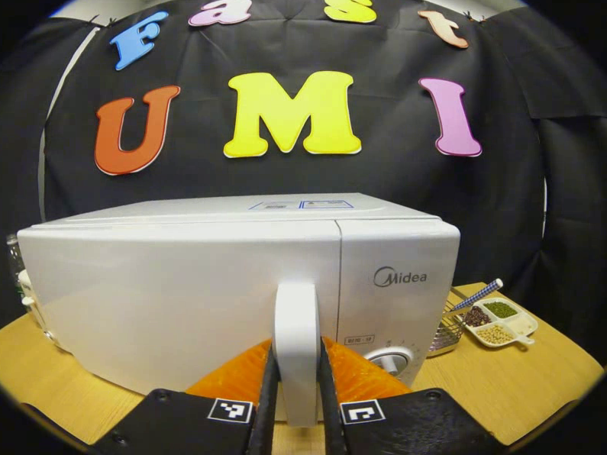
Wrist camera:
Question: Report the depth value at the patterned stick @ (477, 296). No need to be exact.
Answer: Maybe 233 millimetres.

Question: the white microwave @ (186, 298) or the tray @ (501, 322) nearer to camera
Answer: The white microwave is in front.

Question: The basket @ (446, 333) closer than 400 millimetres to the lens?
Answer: yes

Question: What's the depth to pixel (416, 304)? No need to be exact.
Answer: 126 millimetres from the camera.

